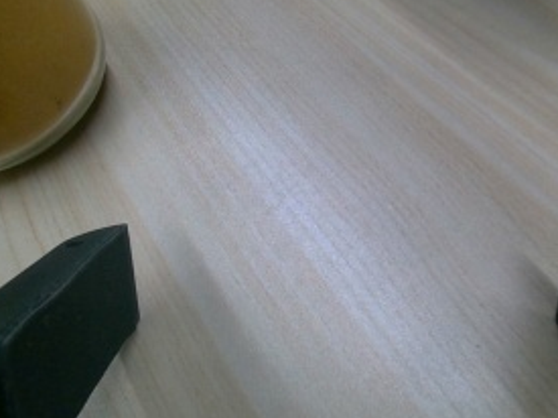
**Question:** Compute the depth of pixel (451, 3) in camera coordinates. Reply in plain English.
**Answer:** From the viewpoint of this photo, pixel (451, 3) is 0.192 m away.

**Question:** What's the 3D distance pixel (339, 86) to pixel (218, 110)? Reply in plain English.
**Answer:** A straight line from pixel (339, 86) to pixel (218, 110) would be 0.049 m long.

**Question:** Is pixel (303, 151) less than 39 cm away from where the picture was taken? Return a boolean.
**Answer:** true

